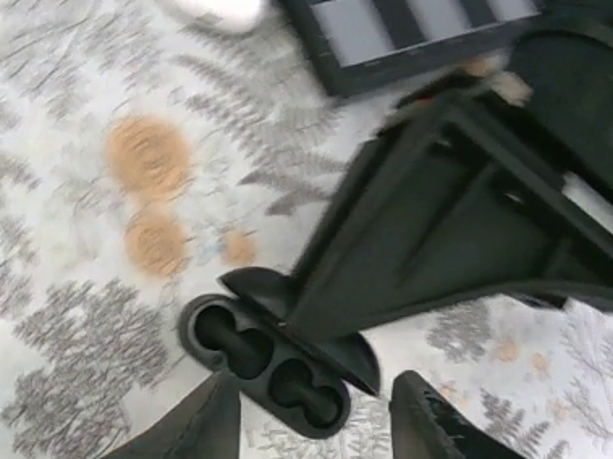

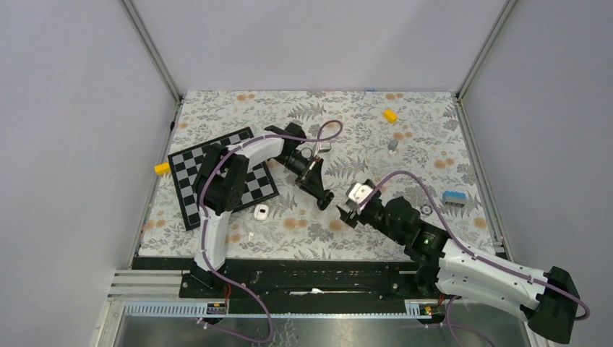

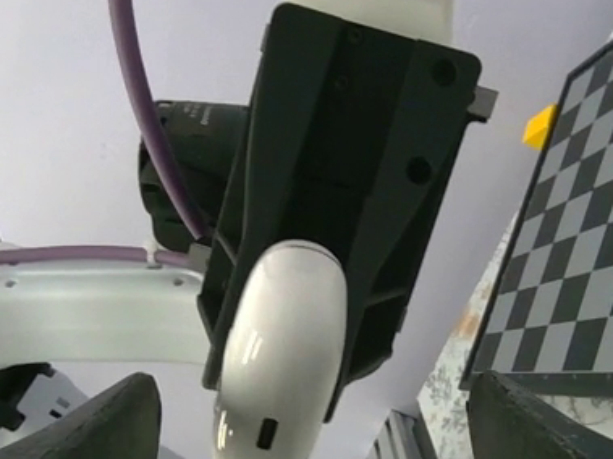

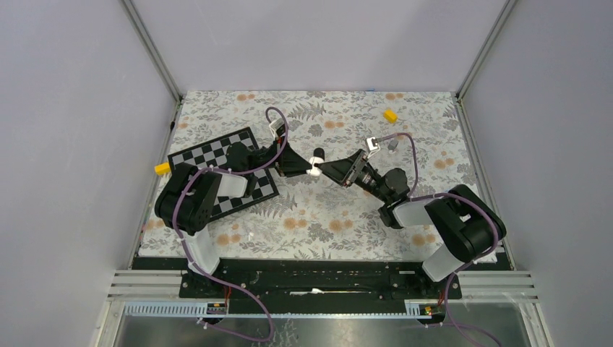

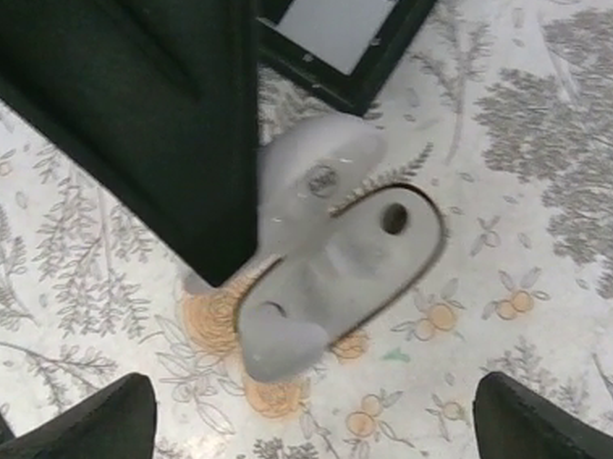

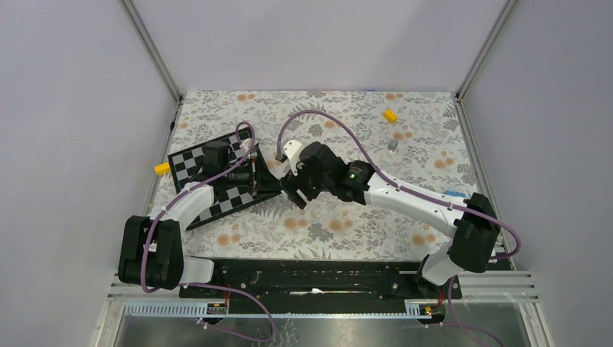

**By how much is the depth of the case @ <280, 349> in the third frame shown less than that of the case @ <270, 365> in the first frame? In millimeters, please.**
71

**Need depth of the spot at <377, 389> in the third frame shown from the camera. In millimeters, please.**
801

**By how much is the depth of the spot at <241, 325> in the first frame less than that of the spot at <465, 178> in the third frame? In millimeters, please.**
528

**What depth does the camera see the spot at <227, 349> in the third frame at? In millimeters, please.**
152

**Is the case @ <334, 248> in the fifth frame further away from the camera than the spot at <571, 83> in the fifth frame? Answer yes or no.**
no

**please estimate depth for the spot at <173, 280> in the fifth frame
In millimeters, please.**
320

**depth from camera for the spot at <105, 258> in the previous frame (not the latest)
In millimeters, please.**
322

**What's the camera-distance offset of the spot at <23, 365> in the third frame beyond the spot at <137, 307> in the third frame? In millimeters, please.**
66

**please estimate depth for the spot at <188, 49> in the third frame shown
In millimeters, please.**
716

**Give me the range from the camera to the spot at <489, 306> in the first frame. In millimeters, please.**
402

